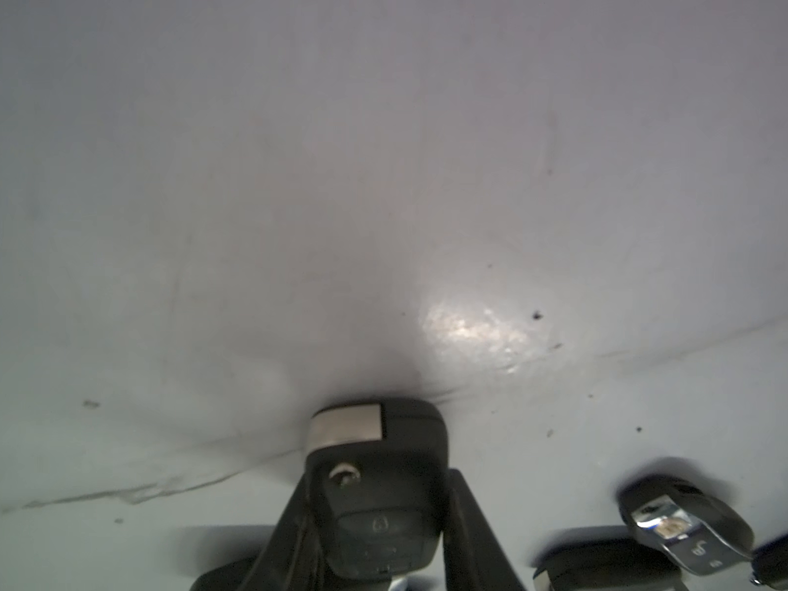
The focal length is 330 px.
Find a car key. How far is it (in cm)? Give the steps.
Pixel: (681, 522)
Edges: (667, 555), (705, 493)
Span in the image = sqrt((705 - 667)**2 + (555 - 493)**2) = 73 px
Actual span ~ 2.8 cm
Depth = focal length * actual span / span in the image = 330 * 2.8 / 73 = 12.7 cm
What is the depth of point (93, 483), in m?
0.09
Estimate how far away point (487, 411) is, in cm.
9.4
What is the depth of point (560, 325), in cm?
7.9
